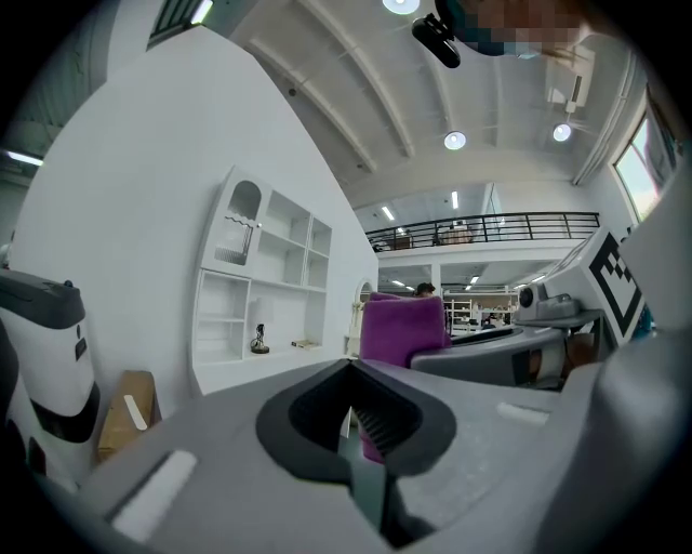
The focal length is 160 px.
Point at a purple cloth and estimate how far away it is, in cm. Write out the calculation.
Pixel: (402, 328)
Edges: (361, 334), (445, 331)
Apparent size = sqrt((445 - 361)^2 + (334 - 331)^2) = 84 px
Actual size ≈ 6.7 cm
Distance from the camera = focal length * actual size / apparent size = 160 * 6.7 / 84 = 12.8 cm
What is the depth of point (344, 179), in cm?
535.1
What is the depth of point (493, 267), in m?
3.718
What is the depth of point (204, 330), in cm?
82.1
